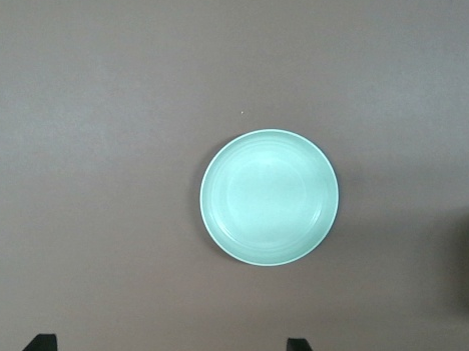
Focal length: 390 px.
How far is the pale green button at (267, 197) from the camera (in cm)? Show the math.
Actual size ~ 18.5 cm
Edges: (200, 197), (338, 197)
Size in the image = 338 - 200 = 138 px
Distance = focal length * actual size / size in the image = 390 * 18.5 / 138 = 52.3 cm
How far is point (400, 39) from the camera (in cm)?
50.7
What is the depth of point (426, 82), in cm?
51.2
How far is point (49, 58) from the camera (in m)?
0.528
